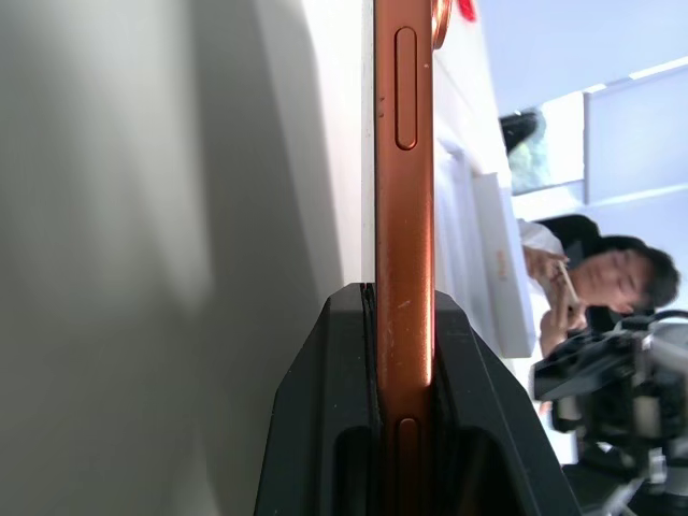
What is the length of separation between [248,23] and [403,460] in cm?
12.1

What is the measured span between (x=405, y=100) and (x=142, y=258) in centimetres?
5.6

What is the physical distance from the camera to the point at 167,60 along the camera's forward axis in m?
0.093

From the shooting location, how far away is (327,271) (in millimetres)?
138

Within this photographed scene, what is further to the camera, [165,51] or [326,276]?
[326,276]

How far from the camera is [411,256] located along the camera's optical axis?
0.210 ft

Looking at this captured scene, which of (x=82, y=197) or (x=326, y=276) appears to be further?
(x=326, y=276)

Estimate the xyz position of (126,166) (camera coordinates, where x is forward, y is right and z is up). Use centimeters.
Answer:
(8.1, -4.2, 1.8)

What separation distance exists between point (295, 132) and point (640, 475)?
0.239 metres

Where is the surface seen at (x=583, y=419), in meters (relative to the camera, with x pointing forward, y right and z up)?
(0.232, 0.131, -0.089)

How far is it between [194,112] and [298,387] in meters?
0.070

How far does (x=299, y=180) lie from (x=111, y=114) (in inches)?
2.41

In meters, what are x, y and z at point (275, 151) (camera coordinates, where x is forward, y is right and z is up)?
(0.125, -0.020, 0.032)

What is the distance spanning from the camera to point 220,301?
0.094m

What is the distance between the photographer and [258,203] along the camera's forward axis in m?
0.113

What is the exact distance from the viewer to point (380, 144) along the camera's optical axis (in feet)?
0.222

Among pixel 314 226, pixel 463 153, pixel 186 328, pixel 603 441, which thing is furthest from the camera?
pixel 463 153

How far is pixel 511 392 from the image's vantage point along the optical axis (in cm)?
6.5

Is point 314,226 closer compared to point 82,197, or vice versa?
point 82,197

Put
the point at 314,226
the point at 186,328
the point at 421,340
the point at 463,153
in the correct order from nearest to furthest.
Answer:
1. the point at 421,340
2. the point at 186,328
3. the point at 314,226
4. the point at 463,153

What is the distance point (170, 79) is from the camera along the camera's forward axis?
94 millimetres

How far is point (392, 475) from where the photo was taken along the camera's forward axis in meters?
0.063

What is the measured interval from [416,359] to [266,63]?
4.06 inches
